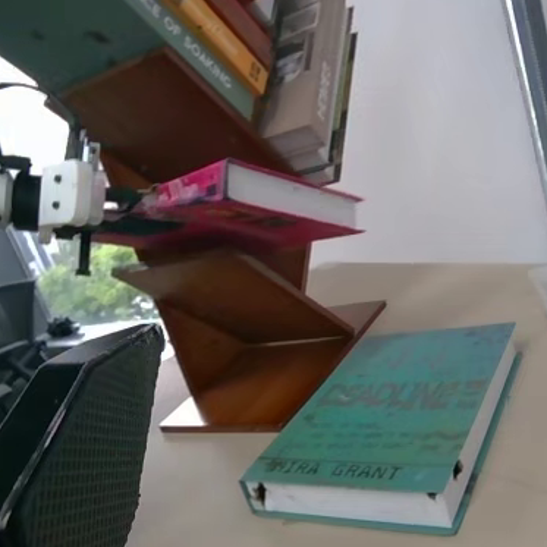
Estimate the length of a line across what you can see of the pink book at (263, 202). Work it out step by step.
True span ≈ 18.5 cm
Endpoints: (140, 202), (357, 202)
Span in the image = 357 − 140 = 217 px
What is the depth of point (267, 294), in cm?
60.0
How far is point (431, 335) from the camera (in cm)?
56.6
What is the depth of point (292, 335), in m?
0.716
